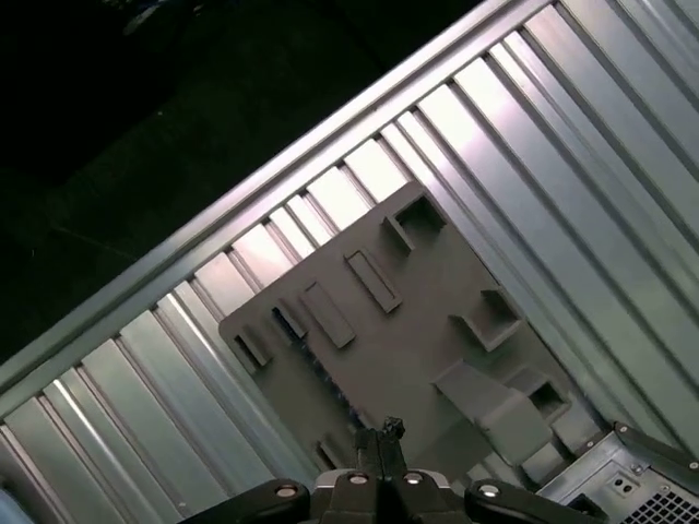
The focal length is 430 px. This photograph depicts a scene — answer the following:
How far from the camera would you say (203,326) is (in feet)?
1.18

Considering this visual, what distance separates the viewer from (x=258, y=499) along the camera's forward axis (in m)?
0.10

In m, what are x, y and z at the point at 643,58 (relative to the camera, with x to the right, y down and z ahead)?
(0.256, -0.182, 0.372)

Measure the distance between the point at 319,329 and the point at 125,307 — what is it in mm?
165

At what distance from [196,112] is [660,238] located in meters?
1.14

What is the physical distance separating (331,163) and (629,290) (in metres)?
0.28

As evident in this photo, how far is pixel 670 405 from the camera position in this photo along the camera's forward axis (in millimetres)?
359

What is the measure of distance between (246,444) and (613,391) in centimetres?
30.9

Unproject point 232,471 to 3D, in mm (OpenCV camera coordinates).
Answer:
(-97, 168, 353)

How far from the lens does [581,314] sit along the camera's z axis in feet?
1.19

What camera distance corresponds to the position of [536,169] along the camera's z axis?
36.8cm

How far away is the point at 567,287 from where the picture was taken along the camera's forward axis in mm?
363

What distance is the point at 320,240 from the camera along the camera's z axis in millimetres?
363

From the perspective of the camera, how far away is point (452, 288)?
35.5cm

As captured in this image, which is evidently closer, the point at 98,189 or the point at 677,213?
the point at 677,213

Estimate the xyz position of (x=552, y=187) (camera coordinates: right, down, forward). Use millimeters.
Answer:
(173, -68, 367)

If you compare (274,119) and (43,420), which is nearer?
(43,420)

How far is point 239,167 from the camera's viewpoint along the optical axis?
1165 millimetres

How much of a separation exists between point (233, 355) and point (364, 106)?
0.780 ft

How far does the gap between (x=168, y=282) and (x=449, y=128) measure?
0.27 m
